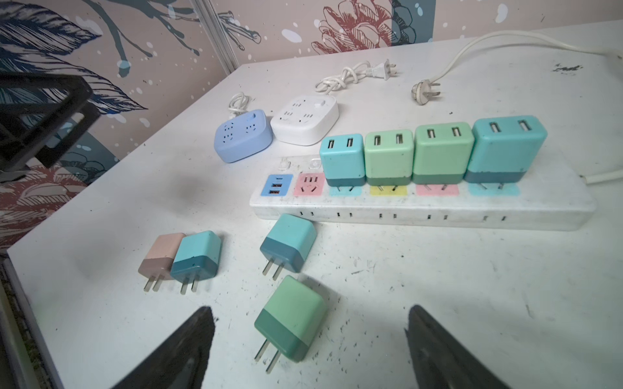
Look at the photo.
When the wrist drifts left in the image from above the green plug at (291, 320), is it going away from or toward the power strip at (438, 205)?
away from
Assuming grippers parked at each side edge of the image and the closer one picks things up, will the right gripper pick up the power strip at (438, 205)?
yes
